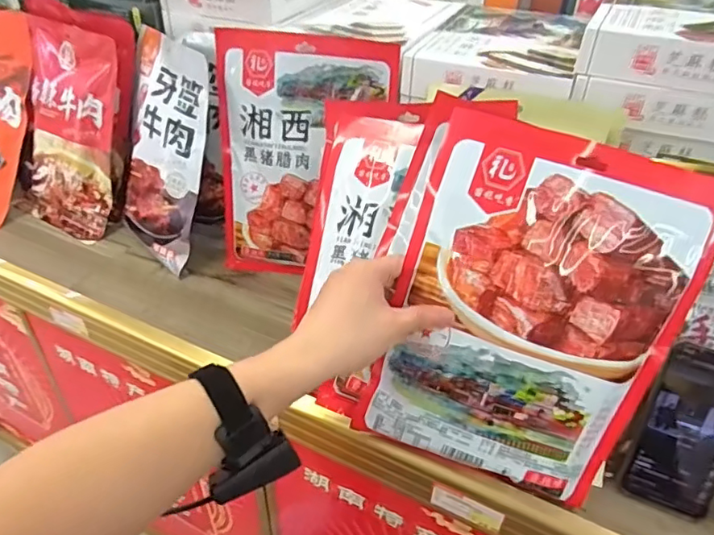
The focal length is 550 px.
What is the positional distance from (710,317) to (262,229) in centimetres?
51.9

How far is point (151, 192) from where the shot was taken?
76.3 centimetres

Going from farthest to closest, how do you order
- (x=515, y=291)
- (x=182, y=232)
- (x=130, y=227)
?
1. (x=130, y=227)
2. (x=182, y=232)
3. (x=515, y=291)

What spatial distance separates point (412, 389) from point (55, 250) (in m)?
0.609

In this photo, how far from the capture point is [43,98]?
0.826 m

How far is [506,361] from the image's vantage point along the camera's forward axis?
0.461 m

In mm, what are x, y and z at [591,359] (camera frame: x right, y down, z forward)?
(187, 74, 447)

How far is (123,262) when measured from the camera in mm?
798

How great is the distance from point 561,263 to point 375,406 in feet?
0.687

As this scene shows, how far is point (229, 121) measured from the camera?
698 millimetres

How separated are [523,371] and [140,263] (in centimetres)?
57.2

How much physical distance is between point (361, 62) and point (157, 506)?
0.504 m

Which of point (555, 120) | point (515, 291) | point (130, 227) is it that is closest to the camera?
point (515, 291)

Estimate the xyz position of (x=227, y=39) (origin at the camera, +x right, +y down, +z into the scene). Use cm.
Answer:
(-15.3, -26.9, 65.9)

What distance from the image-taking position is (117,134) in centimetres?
81.5

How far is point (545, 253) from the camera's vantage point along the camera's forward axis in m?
0.437

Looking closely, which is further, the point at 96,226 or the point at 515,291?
the point at 96,226

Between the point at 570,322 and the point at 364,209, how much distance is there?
0.234 metres

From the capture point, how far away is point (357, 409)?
0.527 meters

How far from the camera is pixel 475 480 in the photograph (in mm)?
523

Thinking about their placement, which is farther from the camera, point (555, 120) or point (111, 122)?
point (111, 122)

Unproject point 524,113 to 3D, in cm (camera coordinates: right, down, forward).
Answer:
(17.2, -15.8, 58.3)
